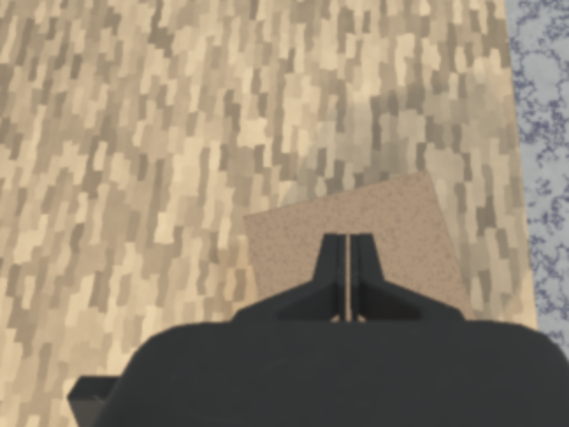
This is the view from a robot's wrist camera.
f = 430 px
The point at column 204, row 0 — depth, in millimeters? Roughly 536 millimeters.
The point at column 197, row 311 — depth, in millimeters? Roughly 453 millimeters.
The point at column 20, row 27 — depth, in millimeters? Roughly 570 millimeters.
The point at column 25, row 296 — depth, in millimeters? Roughly 489 millimeters.
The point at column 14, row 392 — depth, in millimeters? Roughly 468 millimeters.
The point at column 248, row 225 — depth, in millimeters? Roughly 372 millimeters.
